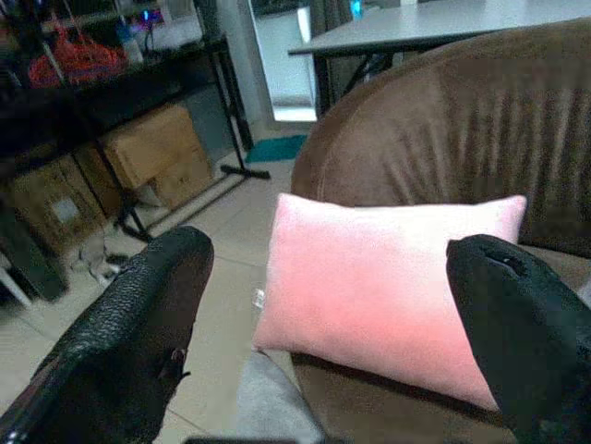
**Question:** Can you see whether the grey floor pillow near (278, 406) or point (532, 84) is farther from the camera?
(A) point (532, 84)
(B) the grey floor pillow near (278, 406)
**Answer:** (A)

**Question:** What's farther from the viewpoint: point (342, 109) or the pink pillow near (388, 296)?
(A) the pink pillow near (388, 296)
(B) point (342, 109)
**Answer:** (B)

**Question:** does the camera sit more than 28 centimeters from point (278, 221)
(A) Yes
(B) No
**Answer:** (A)

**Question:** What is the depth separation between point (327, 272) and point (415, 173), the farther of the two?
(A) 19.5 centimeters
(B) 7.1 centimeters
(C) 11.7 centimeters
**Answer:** (A)

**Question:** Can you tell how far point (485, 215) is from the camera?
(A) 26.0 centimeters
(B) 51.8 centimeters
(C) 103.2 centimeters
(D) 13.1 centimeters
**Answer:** (B)

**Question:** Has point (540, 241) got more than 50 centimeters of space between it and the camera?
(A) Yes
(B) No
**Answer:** (A)

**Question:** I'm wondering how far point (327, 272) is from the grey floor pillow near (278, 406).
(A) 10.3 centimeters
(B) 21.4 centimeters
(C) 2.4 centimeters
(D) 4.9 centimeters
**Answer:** (B)

